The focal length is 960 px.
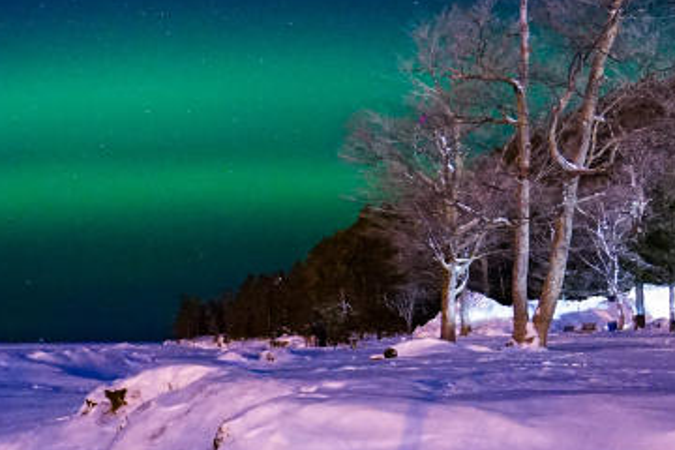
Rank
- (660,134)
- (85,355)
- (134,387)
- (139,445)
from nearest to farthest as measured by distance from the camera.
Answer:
(139,445) < (134,387) < (660,134) < (85,355)

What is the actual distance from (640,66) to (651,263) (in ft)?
109

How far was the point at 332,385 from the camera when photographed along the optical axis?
41.5 ft

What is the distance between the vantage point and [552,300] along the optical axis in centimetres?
2213

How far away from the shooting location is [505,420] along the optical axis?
9455 mm

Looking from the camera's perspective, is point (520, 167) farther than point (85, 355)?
No

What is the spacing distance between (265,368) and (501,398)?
913 cm

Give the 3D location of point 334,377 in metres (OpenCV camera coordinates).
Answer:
(-0.06, 2.16, 14.02)

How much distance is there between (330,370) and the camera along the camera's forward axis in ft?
54.5

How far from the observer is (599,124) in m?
22.7

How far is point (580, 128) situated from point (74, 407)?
13.3 metres

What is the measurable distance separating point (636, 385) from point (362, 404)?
3821 mm

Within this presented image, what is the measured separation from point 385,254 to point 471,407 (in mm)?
56450

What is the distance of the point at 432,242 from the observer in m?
37.2

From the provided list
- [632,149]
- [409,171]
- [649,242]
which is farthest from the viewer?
[649,242]

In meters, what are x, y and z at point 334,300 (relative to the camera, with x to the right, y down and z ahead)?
(-0.26, 5.19, 67.54)

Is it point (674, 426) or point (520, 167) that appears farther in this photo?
point (520, 167)

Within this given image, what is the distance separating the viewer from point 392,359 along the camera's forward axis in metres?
21.0

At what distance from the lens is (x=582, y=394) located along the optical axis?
10.7 meters

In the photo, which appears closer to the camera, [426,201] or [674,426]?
[674,426]

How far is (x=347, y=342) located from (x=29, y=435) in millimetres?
35382

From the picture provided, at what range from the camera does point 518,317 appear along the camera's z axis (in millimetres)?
22760

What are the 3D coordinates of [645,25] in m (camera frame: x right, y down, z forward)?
(6.28, -4.10, 19.99)
